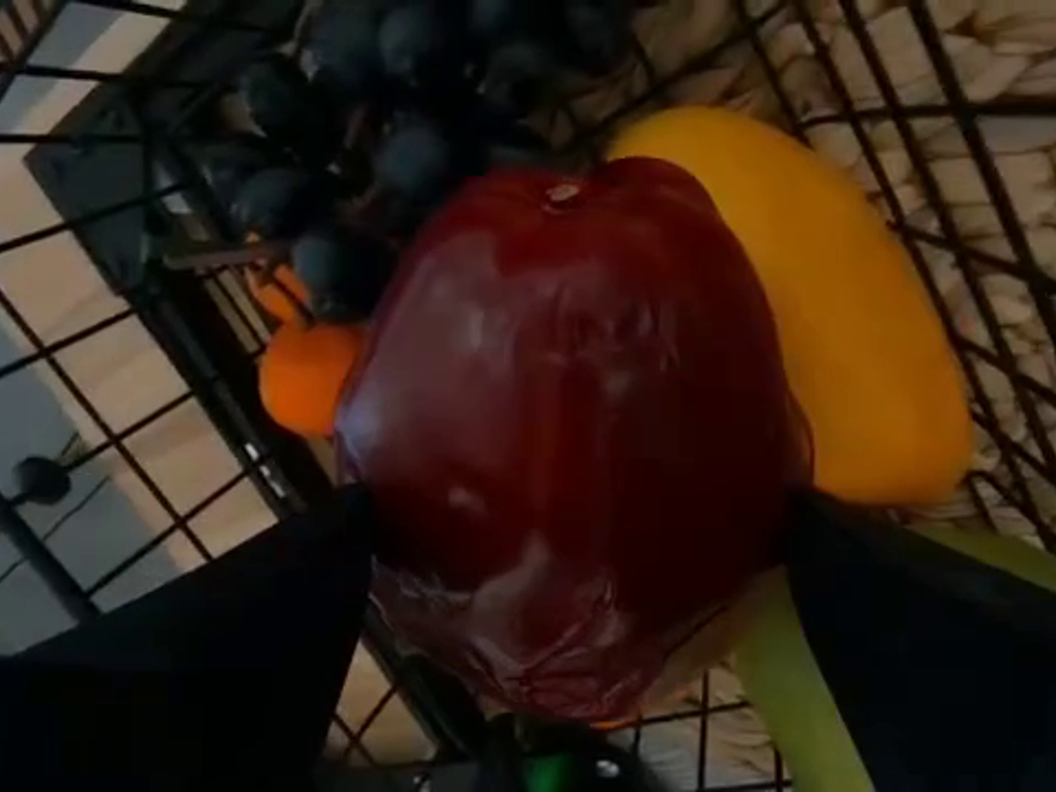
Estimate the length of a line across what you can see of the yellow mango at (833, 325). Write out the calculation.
Physical size ≈ 10.6 cm
Edges: (693, 106), (944, 498)
Size in pixels = √((944 − 693)² + (498 − 106)²) = 465 px
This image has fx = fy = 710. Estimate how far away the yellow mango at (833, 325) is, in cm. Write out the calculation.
Distance = focal length × physical size ÷ size in pixels = 710 × 10.6 ÷ 465 = 16.2 cm
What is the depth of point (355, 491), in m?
0.10
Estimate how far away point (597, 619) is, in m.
0.09
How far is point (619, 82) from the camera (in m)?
0.19
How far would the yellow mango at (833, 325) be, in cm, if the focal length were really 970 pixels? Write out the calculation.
Distance = focal length × physical size ÷ size in pixels = 970 × 10.6 ÷ 465 = 22.1 cm
